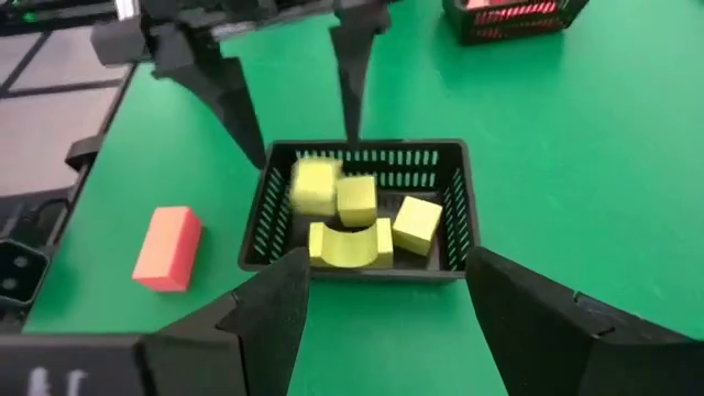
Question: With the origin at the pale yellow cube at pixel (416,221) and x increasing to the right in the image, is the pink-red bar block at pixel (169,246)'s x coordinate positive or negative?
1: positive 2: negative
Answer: 2

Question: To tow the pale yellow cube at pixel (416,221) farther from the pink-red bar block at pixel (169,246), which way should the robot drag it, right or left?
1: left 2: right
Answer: 2

